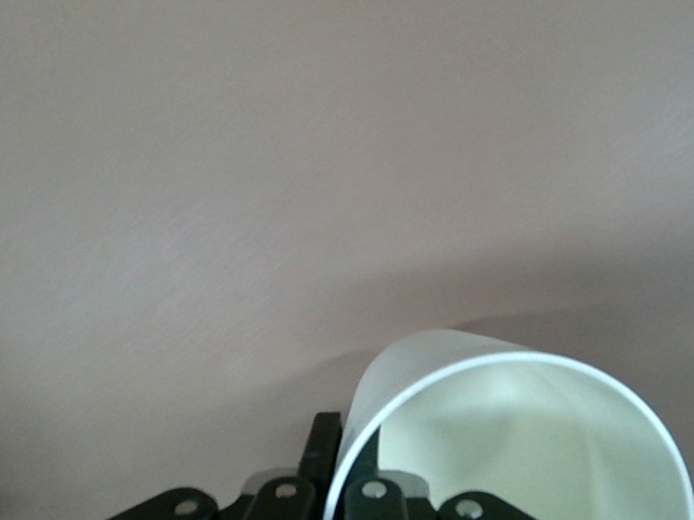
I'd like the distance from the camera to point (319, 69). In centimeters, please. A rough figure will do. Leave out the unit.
23
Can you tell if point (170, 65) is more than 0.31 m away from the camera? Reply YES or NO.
NO
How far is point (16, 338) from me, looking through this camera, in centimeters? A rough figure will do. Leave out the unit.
24
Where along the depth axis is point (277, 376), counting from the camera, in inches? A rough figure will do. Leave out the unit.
9
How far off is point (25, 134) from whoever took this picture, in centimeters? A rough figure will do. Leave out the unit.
24
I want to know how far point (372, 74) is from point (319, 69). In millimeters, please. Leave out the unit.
22
